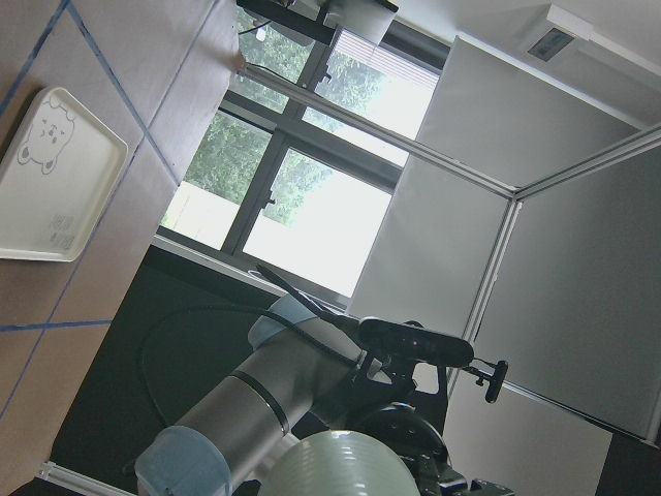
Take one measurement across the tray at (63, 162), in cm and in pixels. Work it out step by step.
Actual size: about 22.3 cm
Opposite edges: (14, 259), (89, 111)
Size in pixels = sqrt((89 - 14)^2 + (259 - 111)^2) = 166 px
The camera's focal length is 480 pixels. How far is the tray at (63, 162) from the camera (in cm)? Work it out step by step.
Distance from the camera = focal length * actual size / size in pixels = 480 * 22.3 / 166 = 64.5 cm
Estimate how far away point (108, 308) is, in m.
1.164
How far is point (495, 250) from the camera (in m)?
1.354
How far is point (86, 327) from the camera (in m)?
1.061
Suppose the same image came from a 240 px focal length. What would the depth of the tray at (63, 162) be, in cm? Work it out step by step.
Distance from the camera = focal length * actual size / size in pixels = 240 * 22.3 / 166 = 32.2 cm
